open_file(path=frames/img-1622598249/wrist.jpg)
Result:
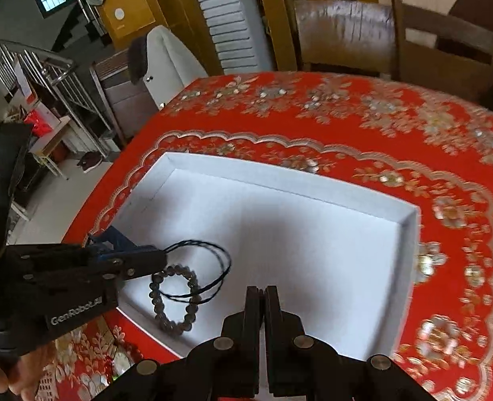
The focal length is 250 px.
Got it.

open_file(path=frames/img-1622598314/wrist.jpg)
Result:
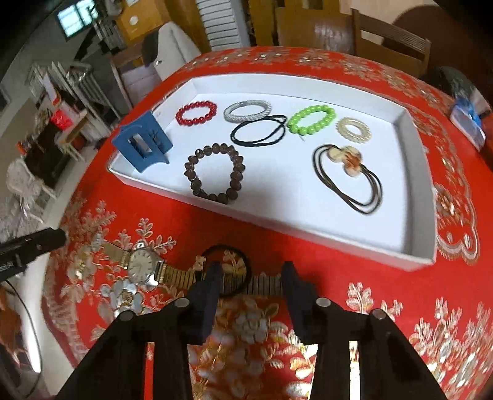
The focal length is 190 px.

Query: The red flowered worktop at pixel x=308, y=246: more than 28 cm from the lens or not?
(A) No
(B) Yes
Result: A
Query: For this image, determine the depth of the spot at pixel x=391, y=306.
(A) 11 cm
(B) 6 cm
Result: A
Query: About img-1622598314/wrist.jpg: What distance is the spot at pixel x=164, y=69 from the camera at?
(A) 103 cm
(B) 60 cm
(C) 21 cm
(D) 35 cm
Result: B
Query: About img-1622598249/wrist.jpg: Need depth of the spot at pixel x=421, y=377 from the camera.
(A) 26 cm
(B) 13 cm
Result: B
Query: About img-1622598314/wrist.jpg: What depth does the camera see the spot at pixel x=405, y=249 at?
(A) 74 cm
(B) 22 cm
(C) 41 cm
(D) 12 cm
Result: D
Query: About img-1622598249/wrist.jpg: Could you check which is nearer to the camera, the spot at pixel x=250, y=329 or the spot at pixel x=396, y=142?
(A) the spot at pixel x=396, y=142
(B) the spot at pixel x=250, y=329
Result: B
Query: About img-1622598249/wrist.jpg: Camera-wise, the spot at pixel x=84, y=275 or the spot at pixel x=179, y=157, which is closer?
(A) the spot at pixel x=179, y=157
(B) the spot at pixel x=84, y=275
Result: B
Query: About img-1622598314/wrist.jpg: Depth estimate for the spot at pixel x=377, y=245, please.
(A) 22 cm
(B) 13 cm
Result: B
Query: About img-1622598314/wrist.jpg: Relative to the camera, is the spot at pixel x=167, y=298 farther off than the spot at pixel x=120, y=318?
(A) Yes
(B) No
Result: A
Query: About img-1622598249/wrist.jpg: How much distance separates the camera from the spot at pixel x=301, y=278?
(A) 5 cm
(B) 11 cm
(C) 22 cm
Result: C
